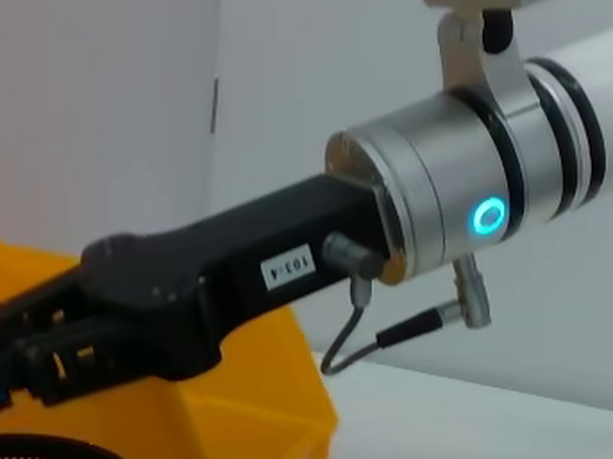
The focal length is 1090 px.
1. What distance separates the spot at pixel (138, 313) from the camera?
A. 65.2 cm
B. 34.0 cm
B.
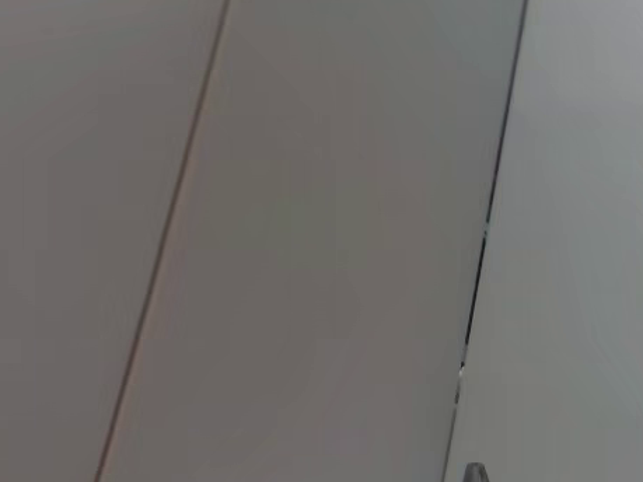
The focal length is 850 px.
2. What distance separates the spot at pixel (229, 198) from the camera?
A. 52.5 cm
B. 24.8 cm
A.
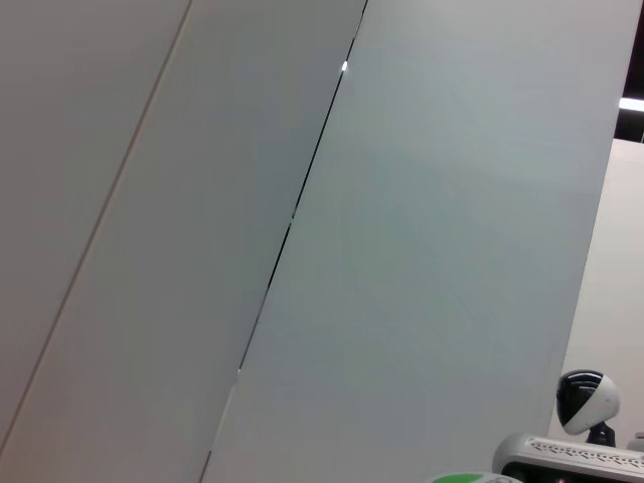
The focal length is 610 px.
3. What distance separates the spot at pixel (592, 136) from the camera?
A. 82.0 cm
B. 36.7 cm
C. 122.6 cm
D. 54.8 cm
A.
